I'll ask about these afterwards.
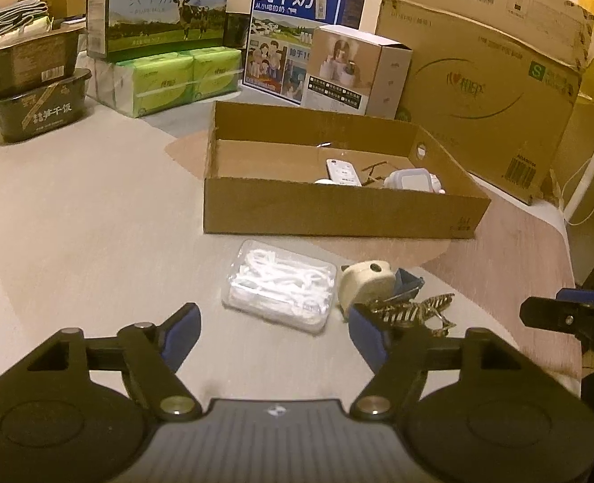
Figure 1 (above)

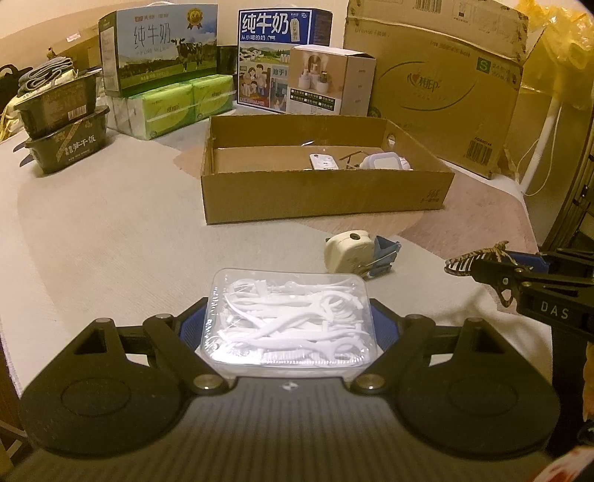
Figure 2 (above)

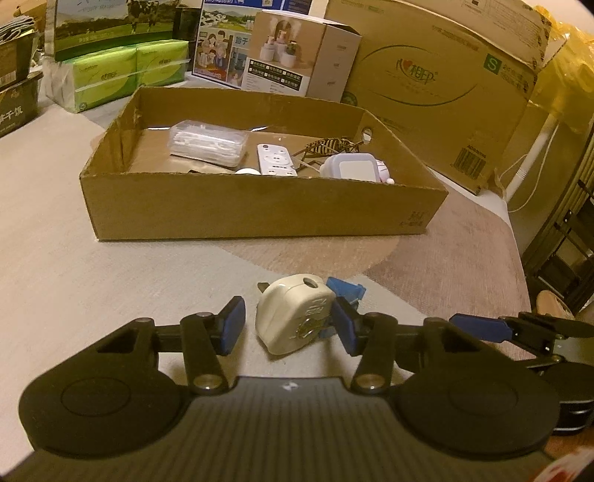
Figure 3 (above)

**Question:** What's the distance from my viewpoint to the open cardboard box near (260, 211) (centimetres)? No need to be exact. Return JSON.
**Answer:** {"result_cm": 21}

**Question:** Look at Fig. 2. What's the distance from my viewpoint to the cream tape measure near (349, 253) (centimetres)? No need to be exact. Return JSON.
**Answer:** {"result_cm": 24}

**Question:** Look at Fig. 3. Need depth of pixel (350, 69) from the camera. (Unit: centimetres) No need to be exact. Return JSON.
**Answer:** {"result_cm": 43}

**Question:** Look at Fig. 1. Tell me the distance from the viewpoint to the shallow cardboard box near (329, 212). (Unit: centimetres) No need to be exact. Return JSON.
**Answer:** {"result_cm": 33}

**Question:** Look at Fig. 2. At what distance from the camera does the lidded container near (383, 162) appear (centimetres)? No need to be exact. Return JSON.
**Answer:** {"result_cm": 35}

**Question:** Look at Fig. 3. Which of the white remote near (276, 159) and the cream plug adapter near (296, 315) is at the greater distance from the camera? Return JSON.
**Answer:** {"result": "white remote"}

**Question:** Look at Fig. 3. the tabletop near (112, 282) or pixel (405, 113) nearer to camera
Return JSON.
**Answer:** {"result": "tabletop near (112, 282)"}

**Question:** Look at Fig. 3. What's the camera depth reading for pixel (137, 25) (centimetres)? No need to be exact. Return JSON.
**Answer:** {"result_cm": 36}

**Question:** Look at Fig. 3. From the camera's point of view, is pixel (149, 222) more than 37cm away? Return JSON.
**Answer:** {"result": false}

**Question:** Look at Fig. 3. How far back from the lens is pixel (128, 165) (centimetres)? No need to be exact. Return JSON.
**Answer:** {"result_cm": 26}

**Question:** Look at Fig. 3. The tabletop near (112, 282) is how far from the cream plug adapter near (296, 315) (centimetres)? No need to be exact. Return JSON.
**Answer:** {"result_cm": 14}

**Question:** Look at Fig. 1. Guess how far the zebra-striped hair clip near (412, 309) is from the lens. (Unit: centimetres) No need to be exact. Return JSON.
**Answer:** {"result_cm": 28}

